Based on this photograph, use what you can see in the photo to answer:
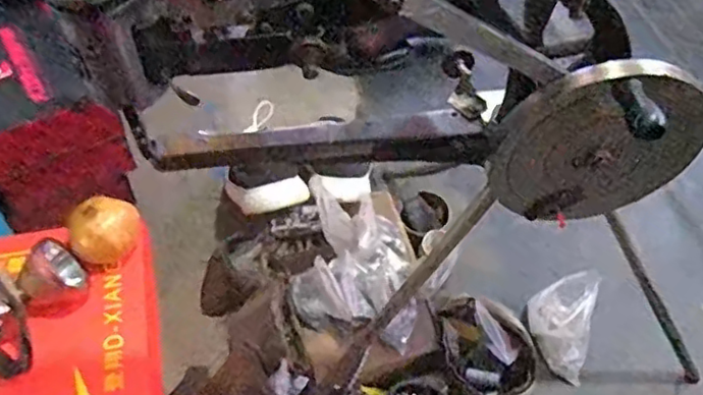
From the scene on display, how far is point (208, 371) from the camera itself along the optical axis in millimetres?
811

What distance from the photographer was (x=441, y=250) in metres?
0.612

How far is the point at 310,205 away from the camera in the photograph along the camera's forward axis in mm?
825

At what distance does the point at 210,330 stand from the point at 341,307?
0.610 feet

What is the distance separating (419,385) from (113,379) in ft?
1.096

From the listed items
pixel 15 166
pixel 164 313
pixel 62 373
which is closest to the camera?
pixel 62 373

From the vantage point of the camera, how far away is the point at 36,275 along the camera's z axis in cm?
71.5

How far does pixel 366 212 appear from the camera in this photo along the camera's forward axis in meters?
0.811

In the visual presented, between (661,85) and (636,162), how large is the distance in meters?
0.072

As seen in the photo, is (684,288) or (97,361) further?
(684,288)

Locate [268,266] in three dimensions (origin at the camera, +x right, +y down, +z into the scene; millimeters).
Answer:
(-101, 84, 813)

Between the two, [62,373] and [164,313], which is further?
[164,313]

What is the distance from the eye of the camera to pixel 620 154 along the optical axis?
1.636 ft

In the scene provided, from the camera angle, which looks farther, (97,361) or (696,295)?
(696,295)

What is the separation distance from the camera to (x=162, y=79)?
1.406 ft

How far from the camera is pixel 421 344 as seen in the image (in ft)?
2.566

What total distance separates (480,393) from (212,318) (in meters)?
0.341

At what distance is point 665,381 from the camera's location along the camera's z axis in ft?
2.779

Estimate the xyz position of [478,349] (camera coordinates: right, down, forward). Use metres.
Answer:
(0.150, 0.180, 0.784)

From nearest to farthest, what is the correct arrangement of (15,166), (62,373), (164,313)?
(62,373) → (15,166) → (164,313)

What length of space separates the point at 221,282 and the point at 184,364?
0.108 meters

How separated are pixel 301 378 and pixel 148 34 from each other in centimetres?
47.1

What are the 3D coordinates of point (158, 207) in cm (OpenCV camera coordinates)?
(-26.1, 1.3, 90.4)
